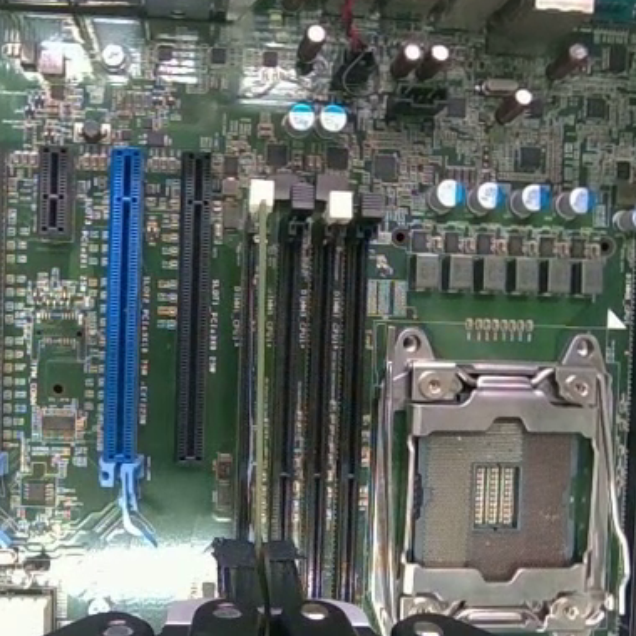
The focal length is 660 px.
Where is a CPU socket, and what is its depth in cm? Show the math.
Pixel: (496, 526)
Endpoints: (373, 487), (614, 496)
Span in the image = √((614 − 373)² + (496 − 487)²) = 241 px
Actual span ≈ 7.8 cm
Distance from the camera = focal length × actual span / span in the image = 660 × 7.8 / 241 = 21.4 cm
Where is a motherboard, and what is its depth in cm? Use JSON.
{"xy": [99, 297], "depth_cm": 19.9}
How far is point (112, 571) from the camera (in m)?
0.201
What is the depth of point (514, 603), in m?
0.204
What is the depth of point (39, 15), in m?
0.196
